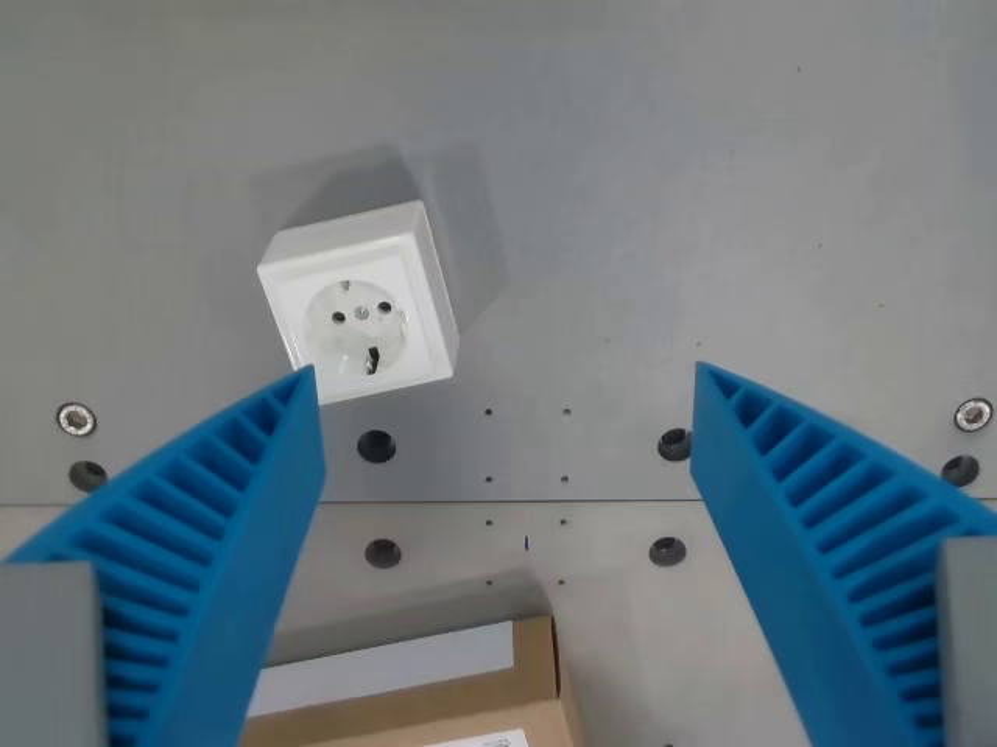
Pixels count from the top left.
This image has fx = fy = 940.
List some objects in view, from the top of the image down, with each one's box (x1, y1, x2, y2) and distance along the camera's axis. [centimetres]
- white power socket: [257, 201, 460, 403]; 37.2 cm
- brown cardboard box: [240, 616, 584, 747]; 42.9 cm

